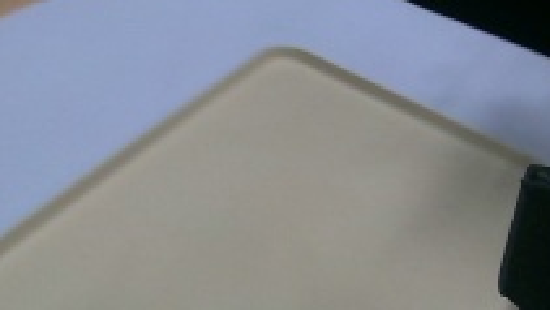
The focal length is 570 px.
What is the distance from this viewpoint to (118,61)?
481 millimetres

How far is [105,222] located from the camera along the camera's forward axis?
1.139 feet

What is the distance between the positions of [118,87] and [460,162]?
10.85 inches

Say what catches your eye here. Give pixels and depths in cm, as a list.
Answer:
- tray (251, 269): 34.8 cm

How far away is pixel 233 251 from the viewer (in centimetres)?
35.4

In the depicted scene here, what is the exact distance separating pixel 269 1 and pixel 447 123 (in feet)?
0.76

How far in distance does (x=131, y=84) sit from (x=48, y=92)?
69mm

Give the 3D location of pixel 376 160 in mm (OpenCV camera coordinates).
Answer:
(74, 4, 448)

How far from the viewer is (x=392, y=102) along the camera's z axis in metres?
0.50

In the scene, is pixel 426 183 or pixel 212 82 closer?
pixel 426 183

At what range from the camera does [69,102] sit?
0.43 metres

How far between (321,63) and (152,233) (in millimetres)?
242

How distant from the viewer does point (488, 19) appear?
1152 millimetres

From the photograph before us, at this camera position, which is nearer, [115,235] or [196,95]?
[115,235]

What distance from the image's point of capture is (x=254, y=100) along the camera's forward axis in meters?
0.47

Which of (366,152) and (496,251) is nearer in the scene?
(496,251)

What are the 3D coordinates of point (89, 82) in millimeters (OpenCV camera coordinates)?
(-153, -61, 451)

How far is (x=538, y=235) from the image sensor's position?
89mm
